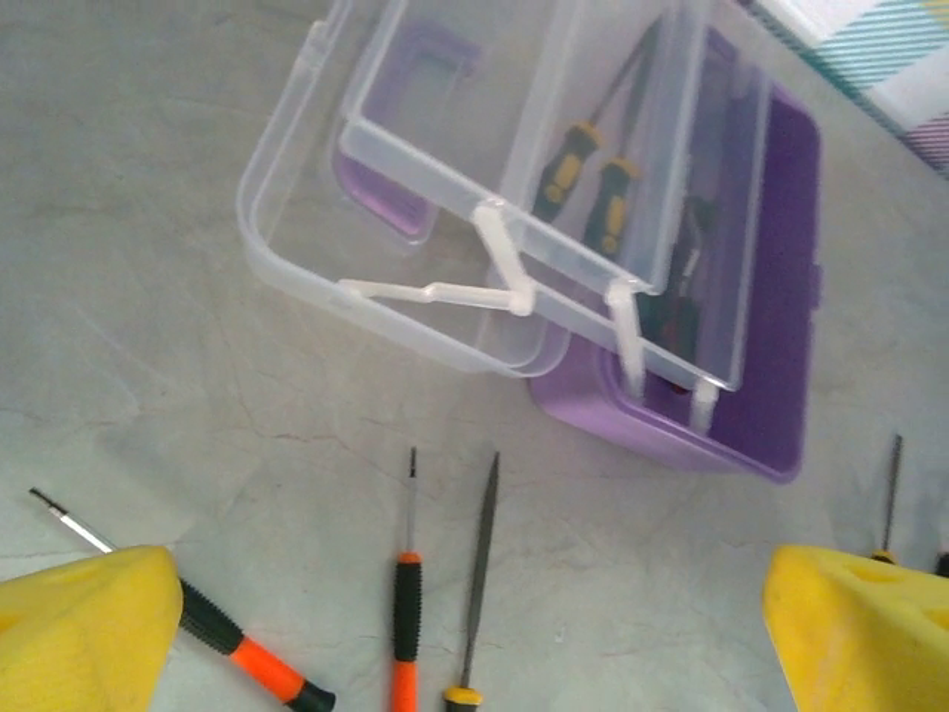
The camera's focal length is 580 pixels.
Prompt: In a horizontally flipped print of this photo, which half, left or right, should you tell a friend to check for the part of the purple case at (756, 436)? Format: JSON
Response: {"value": "left"}

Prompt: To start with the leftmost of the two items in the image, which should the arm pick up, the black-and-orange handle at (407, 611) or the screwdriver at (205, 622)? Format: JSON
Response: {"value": "the screwdriver"}

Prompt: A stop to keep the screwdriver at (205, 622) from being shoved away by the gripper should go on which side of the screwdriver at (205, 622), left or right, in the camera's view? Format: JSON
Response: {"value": "left"}

